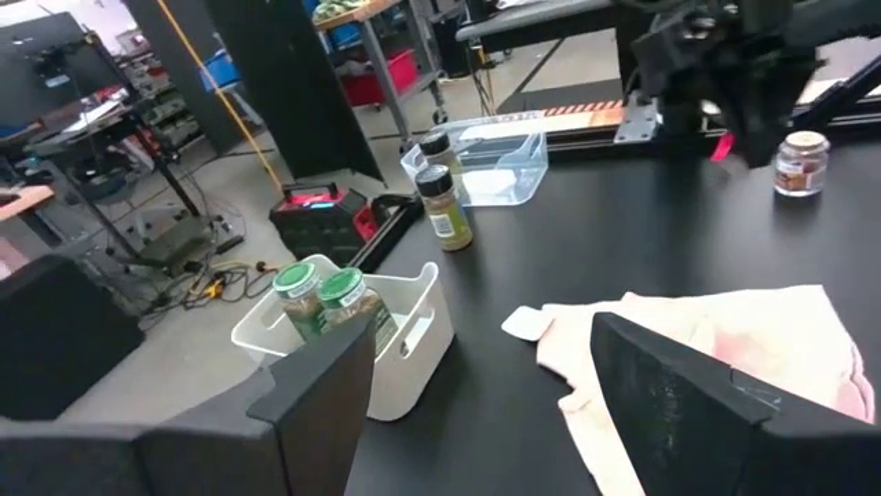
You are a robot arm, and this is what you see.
**Question:** The pink cloth at (772, 331) — left of the gripper or not? Answer in JSON.
**Answer:** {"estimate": false}

**Question:** Going 29 cm along the direction the fingers point: short of the pink cloth at (772, 331) still? Answer in JSON.
**Answer:** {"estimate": false}

